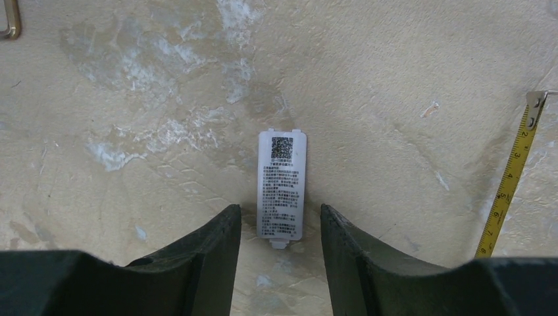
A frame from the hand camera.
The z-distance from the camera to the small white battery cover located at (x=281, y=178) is 148 millimeters.
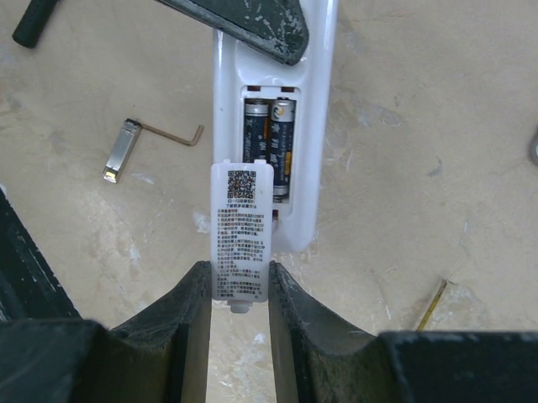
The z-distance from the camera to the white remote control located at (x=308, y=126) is 151 millimeters.
